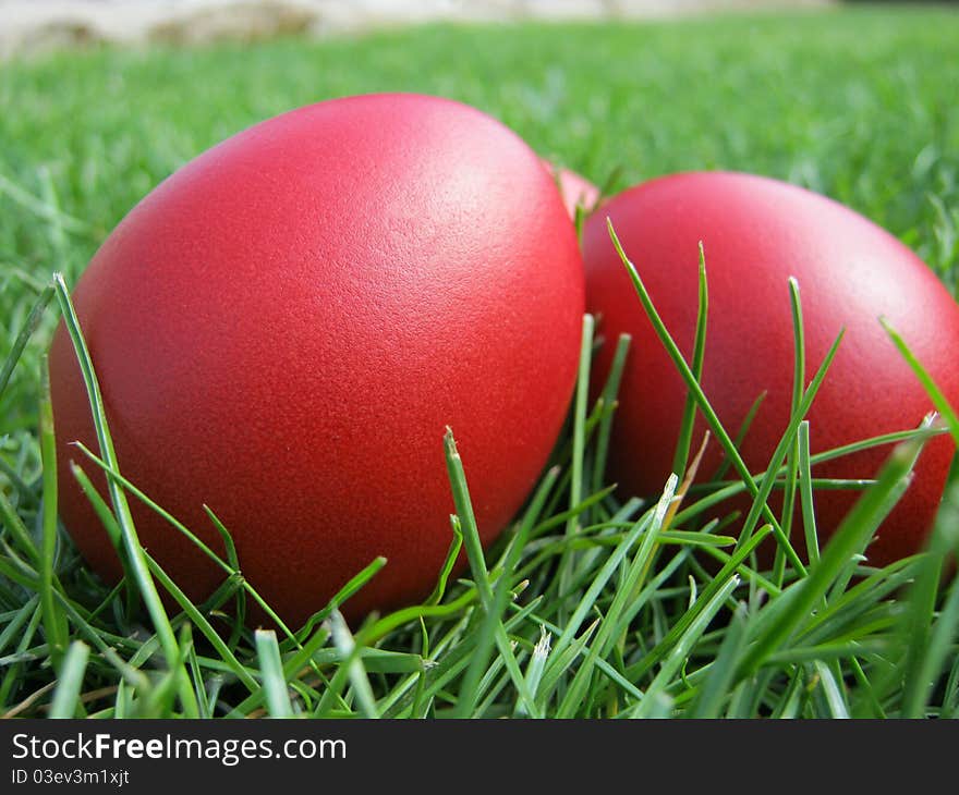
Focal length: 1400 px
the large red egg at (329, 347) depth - 12.3 cm
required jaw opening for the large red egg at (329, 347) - 4.3 cm
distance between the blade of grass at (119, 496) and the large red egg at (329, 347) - 2.2 cm
